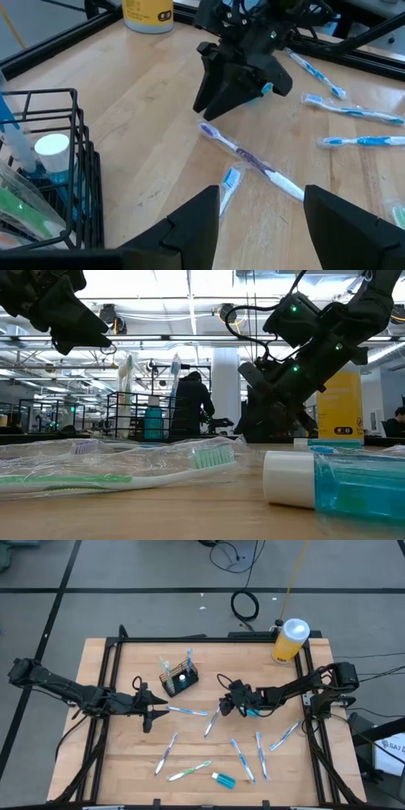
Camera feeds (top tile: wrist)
[INFO] gap fingertips the small white-capped bottle located at (53, 150): 16.4 centimeters
